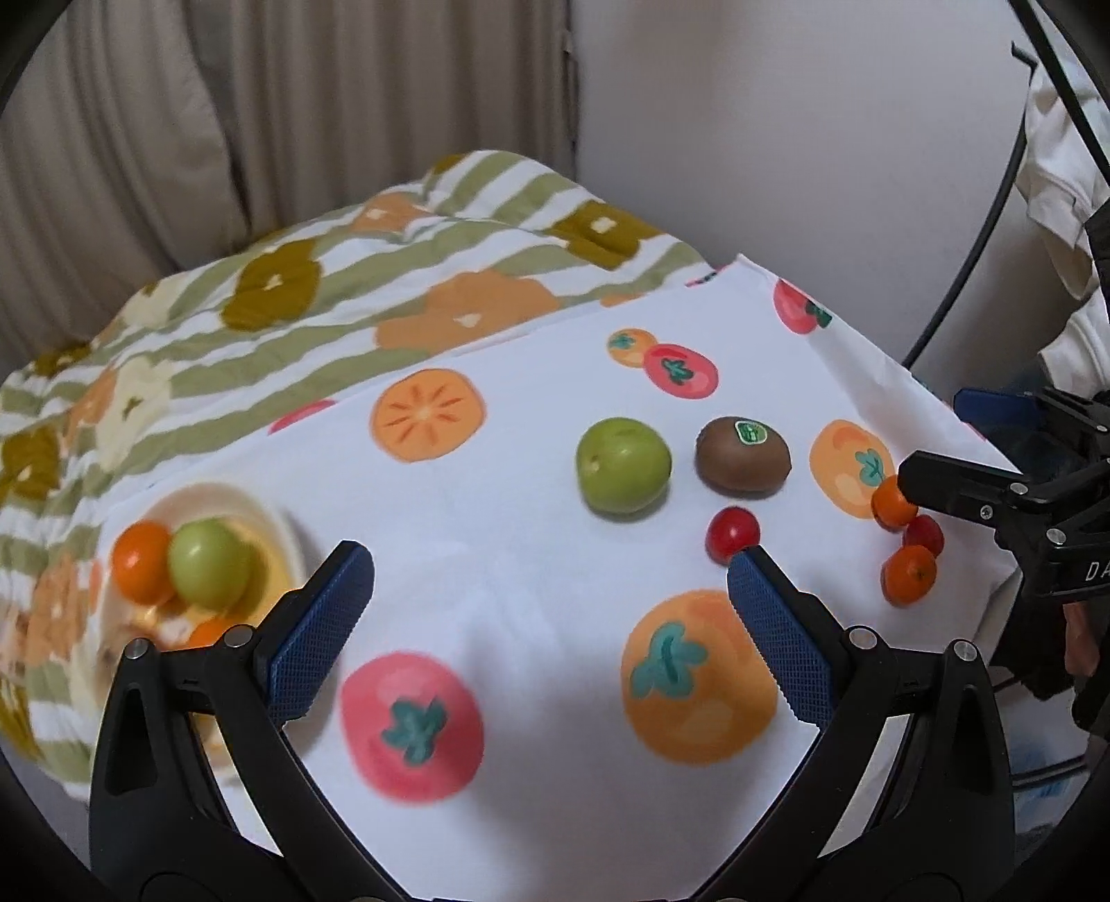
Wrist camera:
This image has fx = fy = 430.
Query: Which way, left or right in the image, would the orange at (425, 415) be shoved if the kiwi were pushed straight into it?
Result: left
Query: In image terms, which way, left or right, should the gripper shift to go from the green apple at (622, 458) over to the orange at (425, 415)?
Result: left
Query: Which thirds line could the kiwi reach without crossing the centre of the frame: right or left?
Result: right
